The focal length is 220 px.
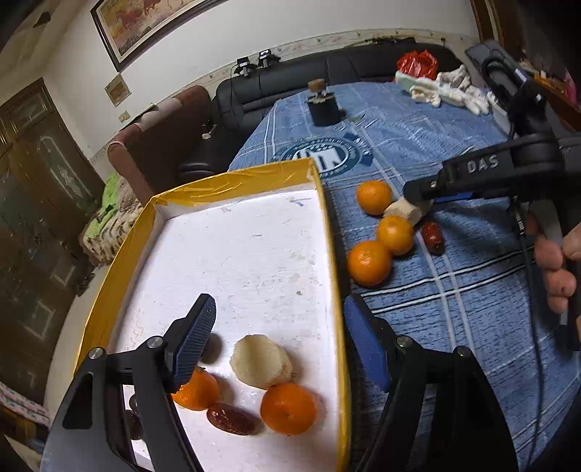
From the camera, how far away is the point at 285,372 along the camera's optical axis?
0.11 metres

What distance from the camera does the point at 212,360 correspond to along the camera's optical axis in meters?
0.15

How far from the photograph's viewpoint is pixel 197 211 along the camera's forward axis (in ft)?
0.93

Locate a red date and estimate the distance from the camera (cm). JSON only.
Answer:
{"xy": [230, 417], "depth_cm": 9.8}

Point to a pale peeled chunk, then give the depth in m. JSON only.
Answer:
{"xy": [261, 361], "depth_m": 0.113}

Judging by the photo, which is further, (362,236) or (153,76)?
(153,76)

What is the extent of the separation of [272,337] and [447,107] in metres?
0.54

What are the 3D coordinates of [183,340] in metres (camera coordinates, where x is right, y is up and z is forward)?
(-0.037, -0.039, 0.073)

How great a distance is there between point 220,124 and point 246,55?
1.934ft

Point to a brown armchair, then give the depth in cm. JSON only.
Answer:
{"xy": [159, 145], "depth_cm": 104.1}

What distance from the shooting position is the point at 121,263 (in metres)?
0.22

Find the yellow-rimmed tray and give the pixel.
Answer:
(328, 232)

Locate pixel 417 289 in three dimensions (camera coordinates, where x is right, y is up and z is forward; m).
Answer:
(0.104, -0.038, 0.143)

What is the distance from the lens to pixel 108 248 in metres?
1.54

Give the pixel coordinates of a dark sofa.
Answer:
(326,78)

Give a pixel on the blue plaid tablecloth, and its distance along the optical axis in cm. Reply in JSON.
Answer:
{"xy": [453, 290], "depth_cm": 12.9}

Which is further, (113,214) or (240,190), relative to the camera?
(113,214)

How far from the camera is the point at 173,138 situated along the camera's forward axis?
1133mm

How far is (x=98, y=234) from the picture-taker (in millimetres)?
1437

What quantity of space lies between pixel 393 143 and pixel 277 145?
0.633 feet

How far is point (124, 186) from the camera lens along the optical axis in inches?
61.05

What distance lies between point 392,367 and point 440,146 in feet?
0.99

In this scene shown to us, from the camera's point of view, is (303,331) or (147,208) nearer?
(303,331)
